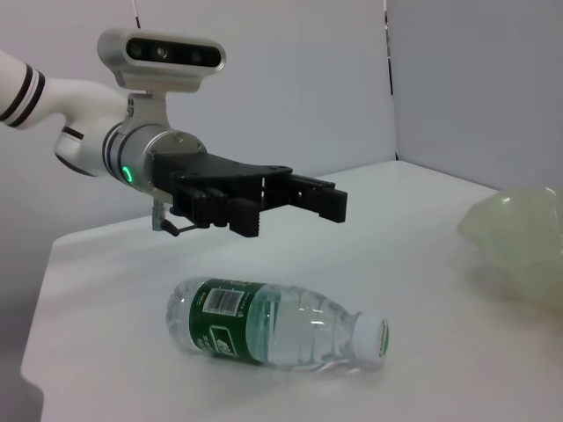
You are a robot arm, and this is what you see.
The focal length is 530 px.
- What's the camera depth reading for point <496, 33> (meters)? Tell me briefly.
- 0.668 m, roughly.
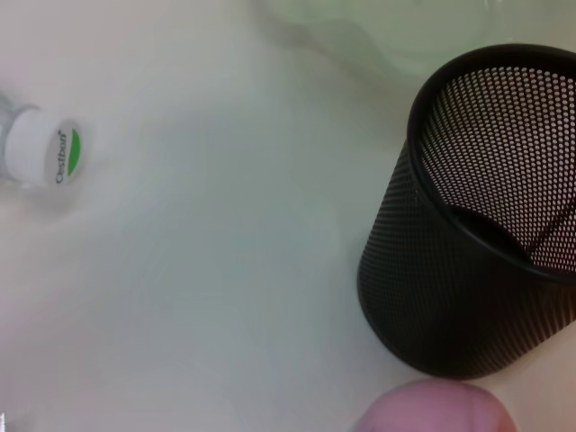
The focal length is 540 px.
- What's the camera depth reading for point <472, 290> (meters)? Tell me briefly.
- 0.162 m, roughly.
